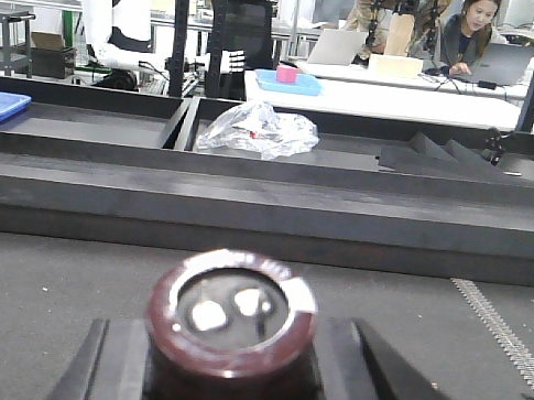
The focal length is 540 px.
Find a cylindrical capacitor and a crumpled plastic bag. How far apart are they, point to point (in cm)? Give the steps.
Cylindrical capacitor: pixel (231, 339), depth ≈ 9.5 cm
Crumpled plastic bag: pixel (257, 129), depth ≈ 138.6 cm
Offset in the image plane ≈ 24.1 cm
Depth offset = 138.6 - 9.5 = 129.1 cm
Straight-line distance = sqrt(offset in the image plane^2 + depth offset^2) = sqrt(24.1^2 + 129.1^2) = 131.3 cm
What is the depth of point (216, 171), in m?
0.97
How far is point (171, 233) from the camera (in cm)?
70.3
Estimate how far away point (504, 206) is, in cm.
100.6
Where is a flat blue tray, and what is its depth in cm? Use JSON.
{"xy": [7, 106], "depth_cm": 155.5}
